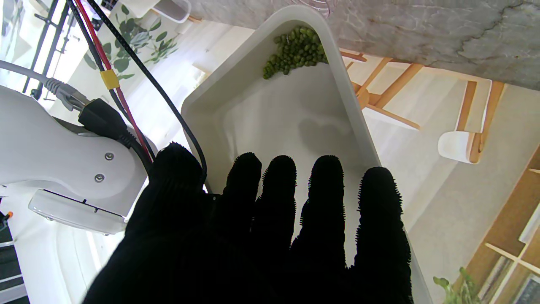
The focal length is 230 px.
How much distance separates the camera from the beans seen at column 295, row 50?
roughly 0.20 m
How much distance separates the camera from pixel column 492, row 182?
roughly 0.29 m
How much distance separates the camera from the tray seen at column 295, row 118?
roughly 0.22 m
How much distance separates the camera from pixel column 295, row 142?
roughly 0.23 m
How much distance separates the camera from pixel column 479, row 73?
roughly 0.35 m
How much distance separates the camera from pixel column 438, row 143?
roughly 0.34 m
